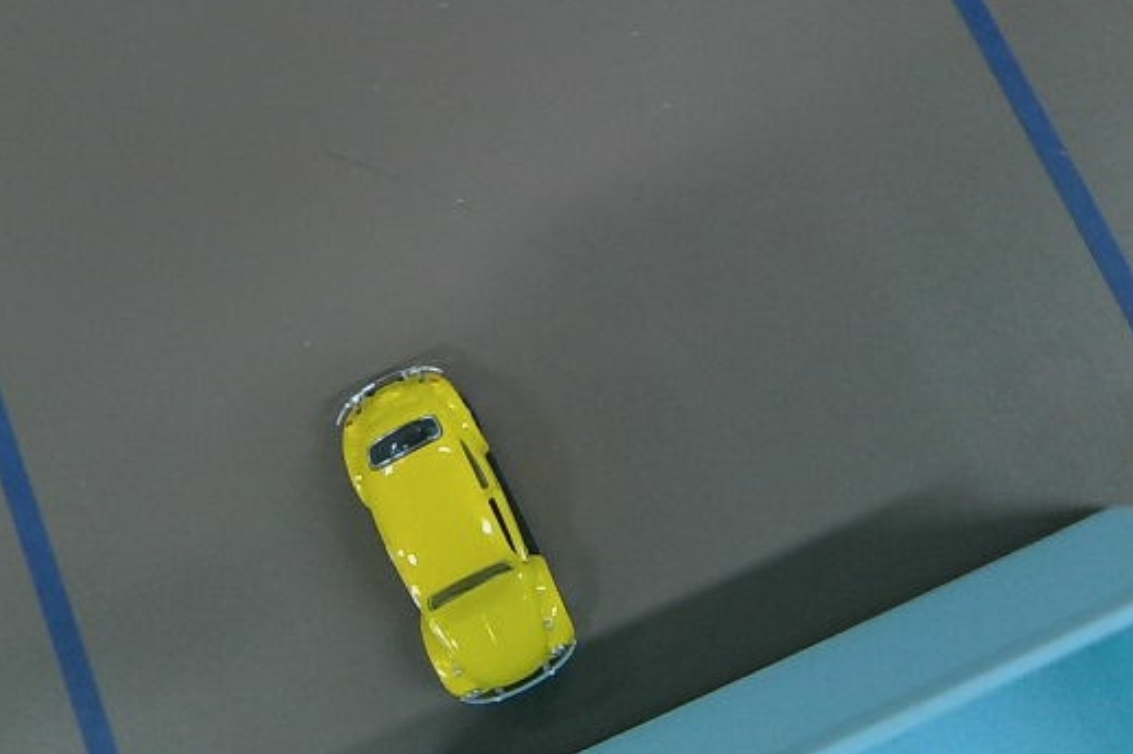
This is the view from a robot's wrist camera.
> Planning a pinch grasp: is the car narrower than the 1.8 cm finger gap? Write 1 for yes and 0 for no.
0
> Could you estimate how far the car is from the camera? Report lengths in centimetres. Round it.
About 32 cm
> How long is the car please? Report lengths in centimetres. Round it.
About 11 cm
